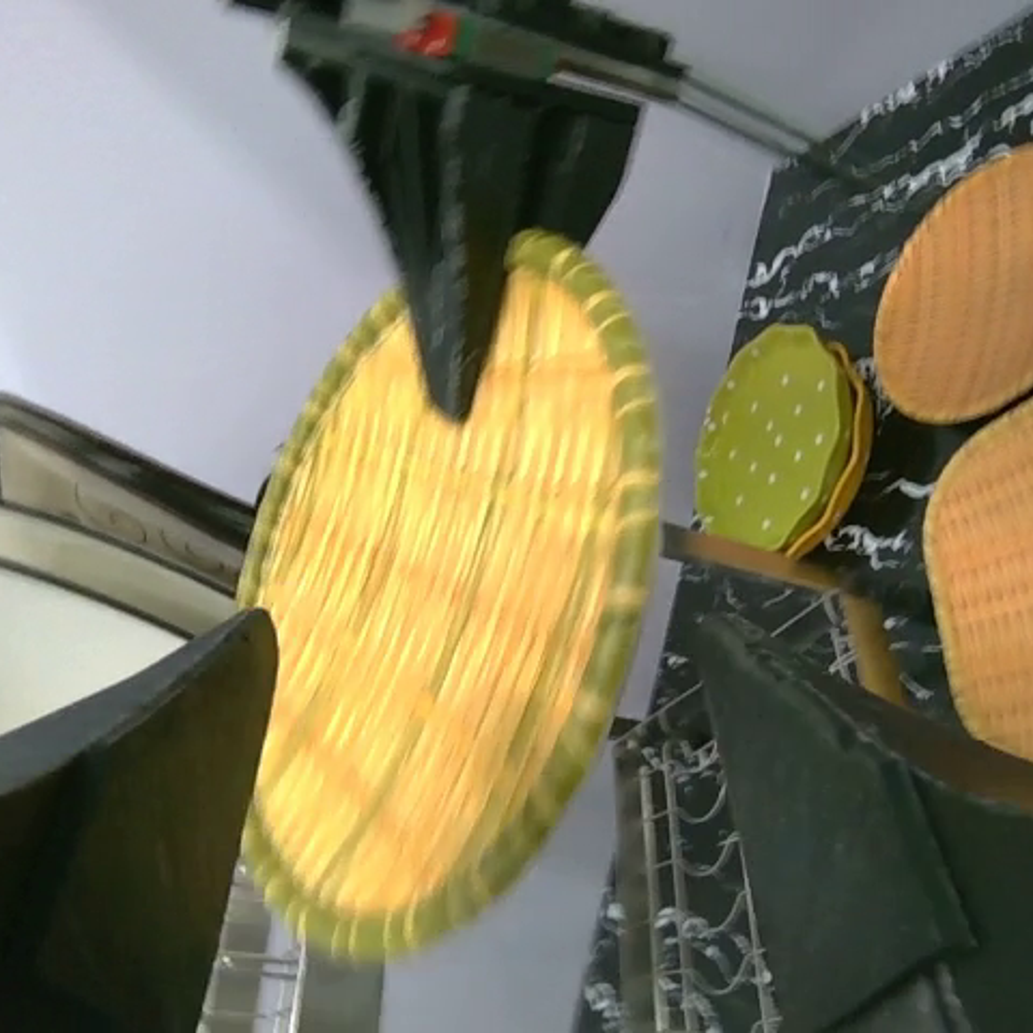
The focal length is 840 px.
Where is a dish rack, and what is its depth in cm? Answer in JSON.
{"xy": [261, 967], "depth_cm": 49.5}
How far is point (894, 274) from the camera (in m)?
0.608
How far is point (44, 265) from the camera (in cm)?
65.1
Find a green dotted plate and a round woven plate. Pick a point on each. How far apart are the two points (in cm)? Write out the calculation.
Green dotted plate: at (777, 420), depth ≈ 69.0 cm
Round woven plate: at (453, 575), depth ≈ 21.5 cm
Offset in the image plane ≈ 25.7 cm
Depth offset = 69.0 - 21.5 = 47.5 cm
Straight-line distance = sqrt(offset in the image plane^2 + depth offset^2) = sqrt(25.7^2 + 47.5^2) = 54.0 cm
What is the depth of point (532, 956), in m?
0.790
